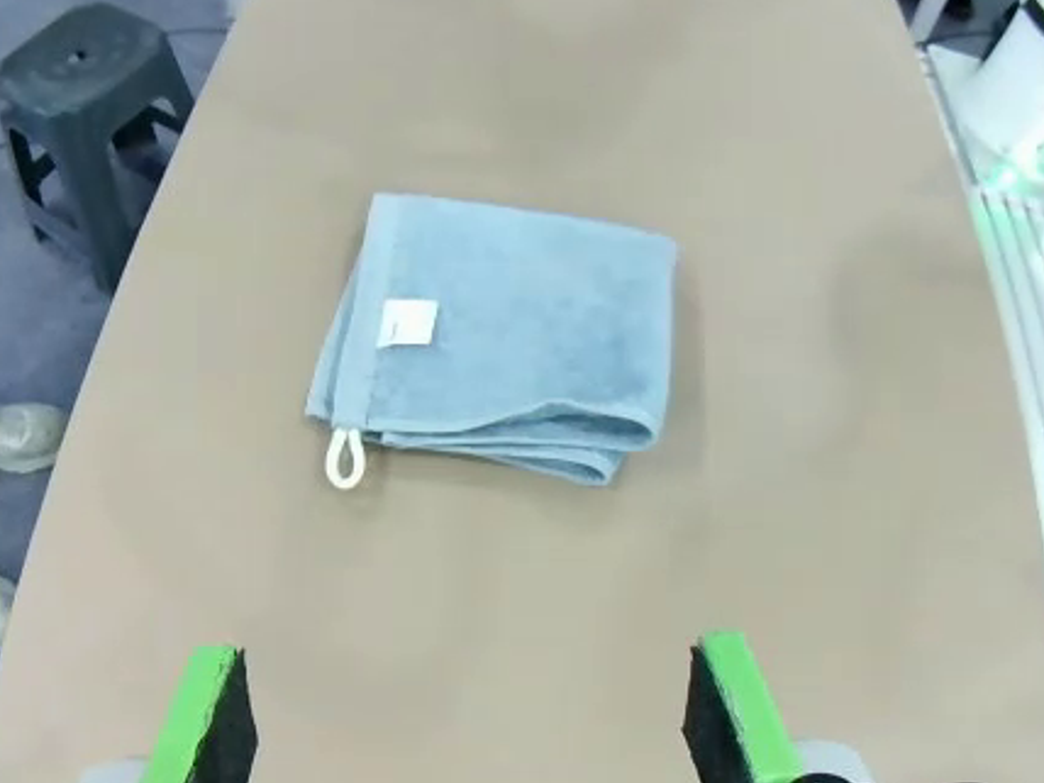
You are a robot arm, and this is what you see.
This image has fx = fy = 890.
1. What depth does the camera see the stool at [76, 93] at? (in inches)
48.8in
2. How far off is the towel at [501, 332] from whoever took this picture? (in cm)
51.0cm
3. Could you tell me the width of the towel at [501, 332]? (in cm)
19.7cm
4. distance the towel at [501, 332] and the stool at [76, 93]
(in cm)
108.1cm
